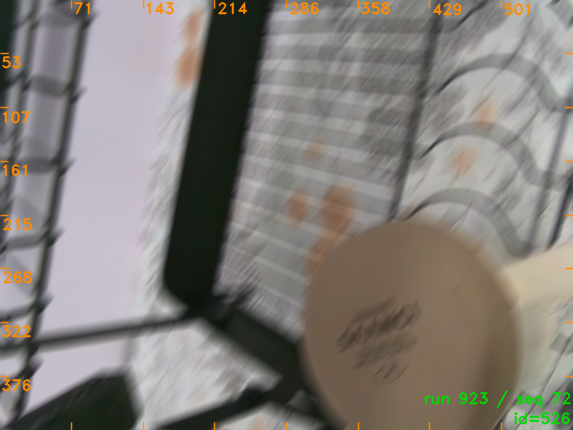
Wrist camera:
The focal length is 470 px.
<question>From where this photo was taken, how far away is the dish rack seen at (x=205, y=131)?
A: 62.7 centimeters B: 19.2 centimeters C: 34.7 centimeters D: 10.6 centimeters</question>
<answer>C</answer>
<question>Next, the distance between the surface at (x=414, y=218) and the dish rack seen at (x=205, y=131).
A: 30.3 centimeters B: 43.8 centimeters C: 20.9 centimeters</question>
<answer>C</answer>
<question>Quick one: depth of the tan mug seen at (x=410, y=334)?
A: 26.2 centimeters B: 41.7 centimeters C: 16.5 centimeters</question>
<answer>C</answer>
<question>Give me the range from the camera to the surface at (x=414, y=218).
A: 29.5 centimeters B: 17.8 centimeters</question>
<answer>B</answer>
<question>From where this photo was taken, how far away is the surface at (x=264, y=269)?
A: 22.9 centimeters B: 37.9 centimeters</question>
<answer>B</answer>
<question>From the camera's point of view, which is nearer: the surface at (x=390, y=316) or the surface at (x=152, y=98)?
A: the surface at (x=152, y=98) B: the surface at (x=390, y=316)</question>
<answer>B</answer>
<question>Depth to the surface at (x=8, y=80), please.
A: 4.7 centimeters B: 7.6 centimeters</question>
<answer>B</answer>
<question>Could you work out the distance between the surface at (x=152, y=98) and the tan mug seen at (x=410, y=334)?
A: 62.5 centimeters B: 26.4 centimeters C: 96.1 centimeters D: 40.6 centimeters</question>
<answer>D</answer>
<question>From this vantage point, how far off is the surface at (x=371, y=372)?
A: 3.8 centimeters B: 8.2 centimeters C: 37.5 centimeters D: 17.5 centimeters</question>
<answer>D</answer>
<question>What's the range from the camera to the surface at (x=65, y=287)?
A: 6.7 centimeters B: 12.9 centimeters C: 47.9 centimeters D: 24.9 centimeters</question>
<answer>C</answer>
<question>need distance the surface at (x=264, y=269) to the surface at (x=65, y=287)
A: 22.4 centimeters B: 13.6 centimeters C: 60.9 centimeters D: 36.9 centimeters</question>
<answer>A</answer>
